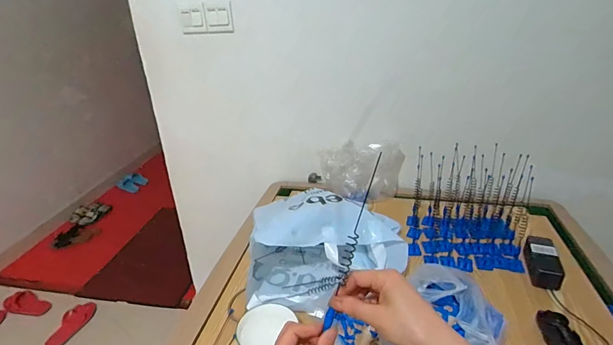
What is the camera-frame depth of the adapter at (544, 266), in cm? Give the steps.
Opposite edges: (534, 235), (551, 290)
Actual span parallel to the image plane ≈ 13.2 cm
Apparent span = √((551 - 534)² + (290 - 235)²) = 58 px
Focal length ≈ 360 px
Depth = focal length · actual span / apparent span = 360 · 13.2 / 58 = 81.9 cm
